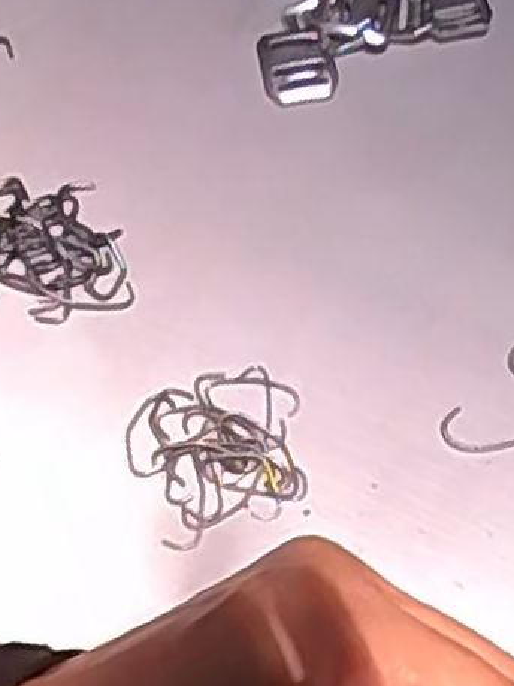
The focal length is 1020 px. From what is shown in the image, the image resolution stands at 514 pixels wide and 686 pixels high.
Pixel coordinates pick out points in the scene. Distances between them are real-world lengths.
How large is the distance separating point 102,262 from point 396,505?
0.15 metres

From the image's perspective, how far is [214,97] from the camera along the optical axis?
435 mm

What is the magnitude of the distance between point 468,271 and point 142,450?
0.14 m

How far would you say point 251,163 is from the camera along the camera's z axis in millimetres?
427

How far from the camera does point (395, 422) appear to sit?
37.0 centimetres

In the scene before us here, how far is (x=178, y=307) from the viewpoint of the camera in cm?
39.6

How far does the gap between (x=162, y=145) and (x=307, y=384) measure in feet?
0.41

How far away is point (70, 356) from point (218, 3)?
0.17 metres

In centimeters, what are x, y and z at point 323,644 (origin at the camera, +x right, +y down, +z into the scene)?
(1.2, 5.3, 17.7)

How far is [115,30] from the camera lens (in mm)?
456

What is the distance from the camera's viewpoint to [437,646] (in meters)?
0.18

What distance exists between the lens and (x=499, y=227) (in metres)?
0.40

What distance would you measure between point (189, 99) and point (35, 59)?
0.241ft

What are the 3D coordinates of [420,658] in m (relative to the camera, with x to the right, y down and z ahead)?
(0.029, 0.056, 0.179)

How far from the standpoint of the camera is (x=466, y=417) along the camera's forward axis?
0.37 metres

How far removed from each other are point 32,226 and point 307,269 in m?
0.11

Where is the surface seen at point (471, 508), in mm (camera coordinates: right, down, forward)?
(76, 59, 354)

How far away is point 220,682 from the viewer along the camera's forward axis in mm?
180
